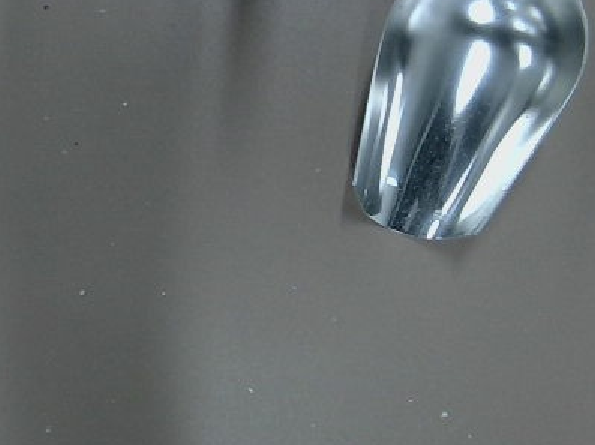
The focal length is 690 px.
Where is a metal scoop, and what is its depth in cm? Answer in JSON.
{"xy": [481, 56], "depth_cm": 34.9}
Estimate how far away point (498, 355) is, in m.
0.369
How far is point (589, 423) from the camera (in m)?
0.367
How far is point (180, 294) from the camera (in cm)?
37.1
